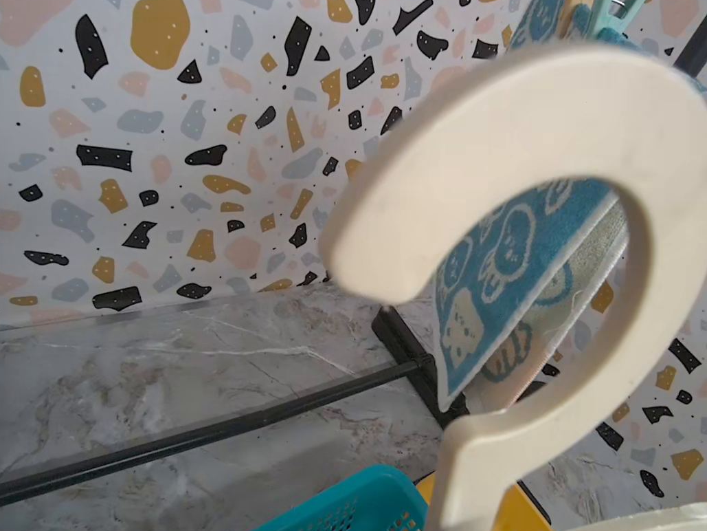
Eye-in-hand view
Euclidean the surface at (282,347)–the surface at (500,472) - 59 cm
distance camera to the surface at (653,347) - 9 cm
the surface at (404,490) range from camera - 43 cm
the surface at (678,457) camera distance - 67 cm
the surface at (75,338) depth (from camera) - 59 cm
